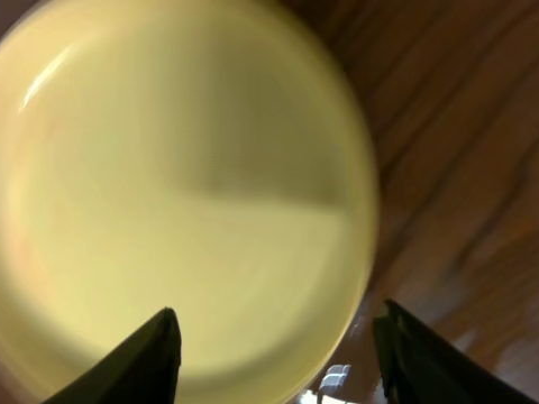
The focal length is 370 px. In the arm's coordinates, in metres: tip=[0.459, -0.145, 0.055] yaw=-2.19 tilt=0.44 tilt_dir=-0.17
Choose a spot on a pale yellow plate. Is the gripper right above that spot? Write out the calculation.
Pale yellow plate: at (157, 186)
Going straight down, the gripper lands at: (296, 281)
Offset right in the picture ≈ -0.061 m
Offset up in the picture ≈ 0.039 m
Picture right, in the arm's axes = (cos(yaw), sin(yaw)) = (cos(-2.19), sin(-2.19)) = (-0.580, -0.814)
Picture up, in the arm's axes = (-sin(yaw), cos(yaw)) = (0.814, -0.580)
Move = offset right · picture right + offset up · picture up = -0.061 · (-0.580, -0.814) + 0.039 · (0.814, -0.580) = (0.067, 0.027) m
Target = tip + move = (0.459, -0.145) + (0.067, 0.027) = (0.526, -0.118) m
Distance to move = √(0.067² + 0.027²) = 0.072 m
Lined up (within 0.02 m)? 0.072 ≥ 0.02, so no
